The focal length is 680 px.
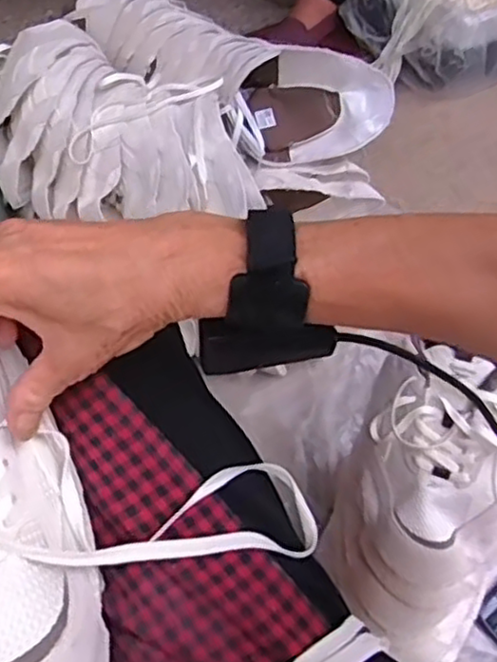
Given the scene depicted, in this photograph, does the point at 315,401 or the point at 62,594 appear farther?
the point at 315,401

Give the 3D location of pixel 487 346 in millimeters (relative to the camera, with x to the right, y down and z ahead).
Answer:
(105, 5, 309)

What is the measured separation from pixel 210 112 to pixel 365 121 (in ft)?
0.793

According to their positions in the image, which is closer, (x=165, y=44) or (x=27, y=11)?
(x=165, y=44)

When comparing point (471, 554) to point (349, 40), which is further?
point (349, 40)

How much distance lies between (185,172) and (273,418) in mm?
311

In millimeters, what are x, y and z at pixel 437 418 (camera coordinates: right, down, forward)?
(170, 75, 646)

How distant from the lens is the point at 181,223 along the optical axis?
0.318 m

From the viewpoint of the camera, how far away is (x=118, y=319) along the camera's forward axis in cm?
30.8

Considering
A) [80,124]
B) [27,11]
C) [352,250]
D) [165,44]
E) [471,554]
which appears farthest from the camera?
[27,11]

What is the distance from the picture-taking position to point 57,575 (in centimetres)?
34.9

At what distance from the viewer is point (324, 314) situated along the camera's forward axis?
1.018 ft

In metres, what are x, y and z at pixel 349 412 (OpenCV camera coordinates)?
(0.123, 0.095, 0.870)

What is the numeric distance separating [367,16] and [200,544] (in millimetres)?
1153

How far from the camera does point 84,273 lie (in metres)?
0.301

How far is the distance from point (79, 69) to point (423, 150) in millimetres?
643

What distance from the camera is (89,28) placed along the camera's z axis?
848 millimetres

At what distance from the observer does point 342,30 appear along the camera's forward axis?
4.203 ft

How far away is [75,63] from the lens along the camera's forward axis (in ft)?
2.548

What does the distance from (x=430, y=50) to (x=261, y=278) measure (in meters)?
1.021

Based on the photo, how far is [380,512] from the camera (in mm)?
665

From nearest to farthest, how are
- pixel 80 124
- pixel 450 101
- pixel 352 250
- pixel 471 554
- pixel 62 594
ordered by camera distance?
pixel 352 250 < pixel 62 594 < pixel 471 554 < pixel 80 124 < pixel 450 101

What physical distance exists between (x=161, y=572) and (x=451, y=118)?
109.7 cm
